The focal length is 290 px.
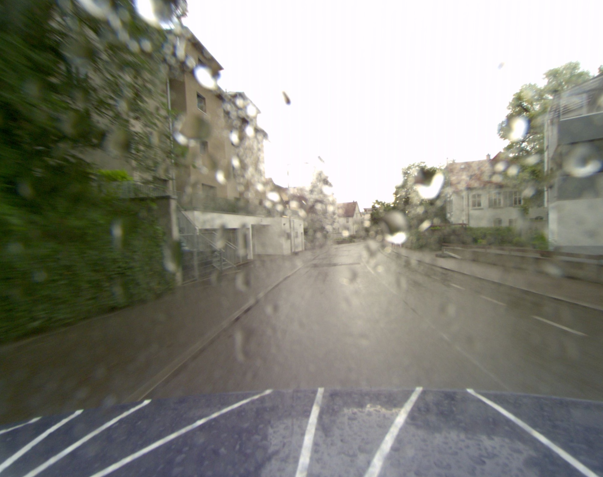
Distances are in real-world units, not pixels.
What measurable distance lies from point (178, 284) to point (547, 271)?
12010 mm

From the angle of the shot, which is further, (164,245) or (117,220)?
(164,245)

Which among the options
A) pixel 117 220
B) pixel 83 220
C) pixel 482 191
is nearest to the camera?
pixel 83 220

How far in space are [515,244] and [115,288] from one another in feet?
97.9

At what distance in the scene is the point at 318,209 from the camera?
5438cm

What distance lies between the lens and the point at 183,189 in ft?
57.4

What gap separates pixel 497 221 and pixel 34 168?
4320 cm

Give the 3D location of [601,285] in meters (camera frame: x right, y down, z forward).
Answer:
(7.93, 1.24, 7.05)

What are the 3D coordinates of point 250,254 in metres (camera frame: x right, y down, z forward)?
(-3.61, 1.16, 21.35)

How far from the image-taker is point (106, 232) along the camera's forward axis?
250 inches

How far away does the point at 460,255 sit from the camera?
54.0 ft

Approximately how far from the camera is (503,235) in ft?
85.6

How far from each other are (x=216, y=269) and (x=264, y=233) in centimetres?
1392

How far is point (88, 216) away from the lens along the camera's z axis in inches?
278

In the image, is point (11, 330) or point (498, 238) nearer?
point (11, 330)

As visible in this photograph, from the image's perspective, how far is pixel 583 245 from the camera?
43.3 feet

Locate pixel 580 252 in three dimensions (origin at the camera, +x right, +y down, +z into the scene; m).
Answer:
(13.76, 0.70, 13.25)

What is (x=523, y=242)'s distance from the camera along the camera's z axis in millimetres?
23538

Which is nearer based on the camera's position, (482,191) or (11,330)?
(11,330)

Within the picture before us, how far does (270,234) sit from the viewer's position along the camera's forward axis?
85.5ft

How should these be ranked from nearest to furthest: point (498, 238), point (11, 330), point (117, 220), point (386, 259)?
point (11, 330)
point (117, 220)
point (386, 259)
point (498, 238)

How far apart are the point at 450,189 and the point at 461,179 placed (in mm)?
4893

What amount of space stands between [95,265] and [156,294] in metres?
1.99
